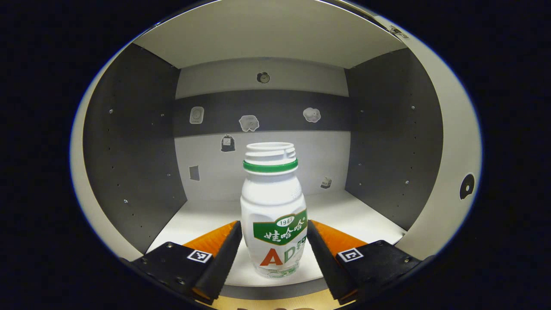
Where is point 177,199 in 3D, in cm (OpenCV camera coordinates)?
(-25.9, 12.8, 28.4)

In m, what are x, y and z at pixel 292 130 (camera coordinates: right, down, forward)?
(0.044, -0.075, 0.335)

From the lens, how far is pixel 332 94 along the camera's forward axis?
325 mm

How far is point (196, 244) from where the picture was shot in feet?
0.24

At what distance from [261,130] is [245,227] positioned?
0.27 m

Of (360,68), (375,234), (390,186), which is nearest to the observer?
(375,234)

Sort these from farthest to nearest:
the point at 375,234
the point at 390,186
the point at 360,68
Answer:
the point at 360,68 → the point at 390,186 → the point at 375,234

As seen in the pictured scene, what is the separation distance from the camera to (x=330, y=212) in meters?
0.29

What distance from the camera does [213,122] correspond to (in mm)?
305

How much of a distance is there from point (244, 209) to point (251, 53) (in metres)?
0.39

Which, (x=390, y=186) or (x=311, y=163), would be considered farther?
(x=311, y=163)

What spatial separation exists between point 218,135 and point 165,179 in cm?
18.3

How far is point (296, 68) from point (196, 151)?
0.37 m

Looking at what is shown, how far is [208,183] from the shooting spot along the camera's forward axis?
1.116 ft

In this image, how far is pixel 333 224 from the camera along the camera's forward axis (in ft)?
0.79

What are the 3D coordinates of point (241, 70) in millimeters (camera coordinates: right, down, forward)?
(-87, -254, 284)

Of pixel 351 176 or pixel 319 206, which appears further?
pixel 351 176

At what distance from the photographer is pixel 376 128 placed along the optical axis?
254 millimetres

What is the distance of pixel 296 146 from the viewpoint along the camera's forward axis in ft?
1.14

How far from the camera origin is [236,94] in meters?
0.30

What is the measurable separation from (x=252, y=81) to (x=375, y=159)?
14.68 inches

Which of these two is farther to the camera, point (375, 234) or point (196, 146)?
point (196, 146)

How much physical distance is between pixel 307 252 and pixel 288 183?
0.612 ft
